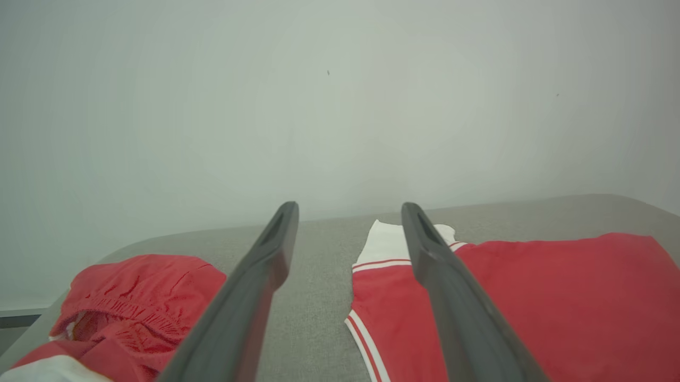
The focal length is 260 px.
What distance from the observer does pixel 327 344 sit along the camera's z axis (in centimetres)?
23.4

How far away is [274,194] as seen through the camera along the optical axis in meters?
0.606

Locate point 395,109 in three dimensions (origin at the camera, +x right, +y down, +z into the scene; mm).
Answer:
(123, -207, 574)

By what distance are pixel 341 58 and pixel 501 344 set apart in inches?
22.31

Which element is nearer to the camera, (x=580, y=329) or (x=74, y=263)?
(x=580, y=329)

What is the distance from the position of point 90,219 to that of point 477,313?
0.784 m

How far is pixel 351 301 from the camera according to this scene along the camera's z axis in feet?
0.913

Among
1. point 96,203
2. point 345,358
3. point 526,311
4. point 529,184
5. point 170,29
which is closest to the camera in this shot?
point 345,358

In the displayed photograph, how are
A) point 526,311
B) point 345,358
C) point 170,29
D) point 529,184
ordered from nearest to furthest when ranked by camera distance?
point 345,358 → point 526,311 → point 170,29 → point 529,184

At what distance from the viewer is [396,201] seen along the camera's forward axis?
658 millimetres

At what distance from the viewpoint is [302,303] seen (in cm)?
27.7

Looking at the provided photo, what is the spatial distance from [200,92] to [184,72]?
0.142ft

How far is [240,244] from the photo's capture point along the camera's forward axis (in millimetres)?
393

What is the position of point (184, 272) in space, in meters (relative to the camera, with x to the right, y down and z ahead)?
(-0.165, 0.075, 0.267)

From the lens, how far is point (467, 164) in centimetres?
65.2

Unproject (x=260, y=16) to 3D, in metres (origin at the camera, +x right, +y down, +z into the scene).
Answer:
(-0.150, -0.347, 0.473)

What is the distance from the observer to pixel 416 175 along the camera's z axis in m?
0.642

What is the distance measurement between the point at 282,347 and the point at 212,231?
29.5 cm

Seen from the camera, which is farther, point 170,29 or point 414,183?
point 414,183

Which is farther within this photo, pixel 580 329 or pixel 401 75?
pixel 401 75

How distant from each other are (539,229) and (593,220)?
12.8cm

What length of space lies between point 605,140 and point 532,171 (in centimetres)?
24.0

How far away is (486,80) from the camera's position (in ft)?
1.903
